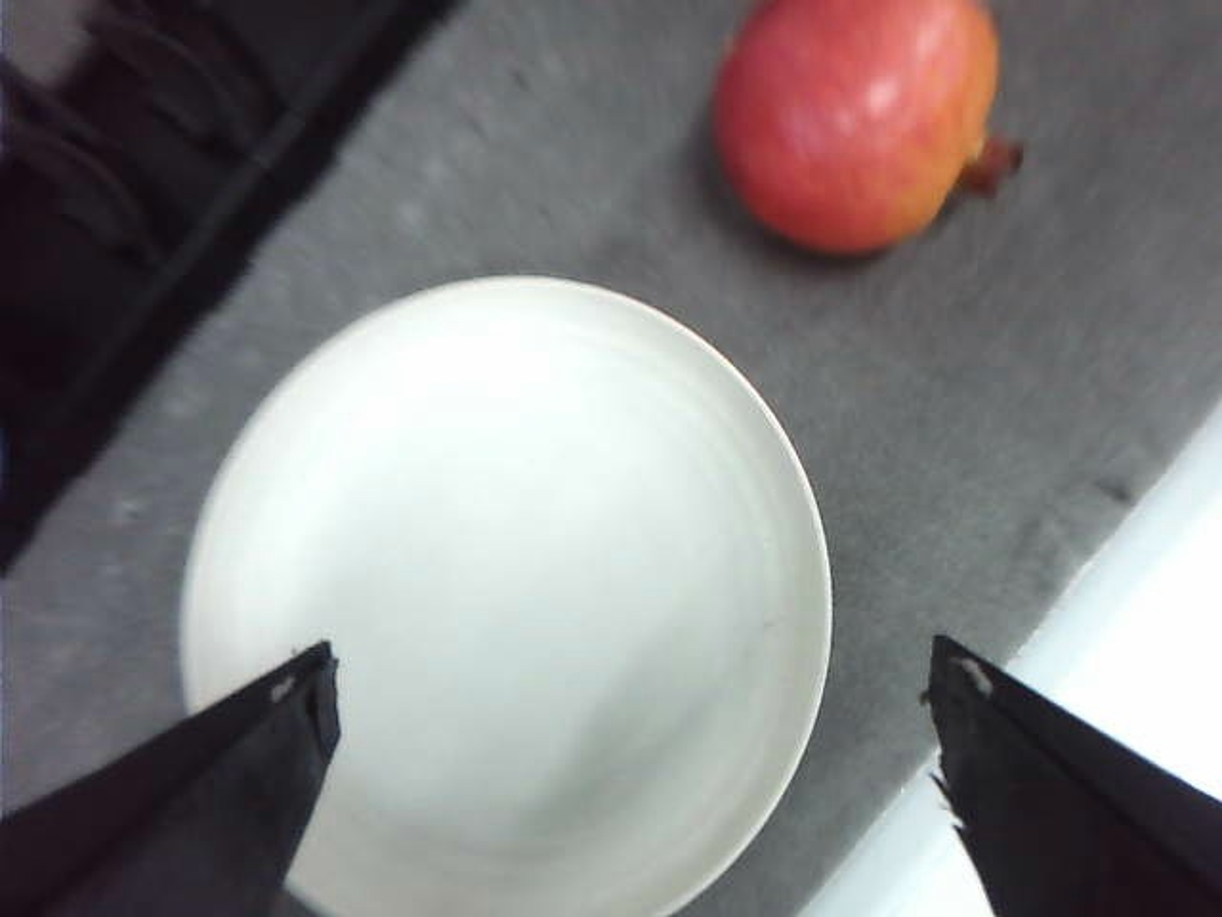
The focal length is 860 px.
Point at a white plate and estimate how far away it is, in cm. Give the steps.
Pixel: (541, 516)
Edge pixels: (186, 597), (829, 597)
Size in the image = 829 - 186 = 643 px
Real size ≈ 20.5 cm
Distance from the camera = focal length × real size / size in the image = 860 × 20.5 / 643 = 27.4 cm
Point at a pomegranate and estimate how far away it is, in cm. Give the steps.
Pixel: (850, 106)
Edge pixels: (716, 127), (986, 127)
Size in the image = 986 - 716 = 270 px
Real size ≈ 7.6 cm
Distance from the camera = focal length × real size / size in the image = 860 × 7.6 / 270 = 24.2 cm
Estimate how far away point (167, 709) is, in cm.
30.3
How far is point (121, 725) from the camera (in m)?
0.305
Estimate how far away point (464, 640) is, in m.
0.282
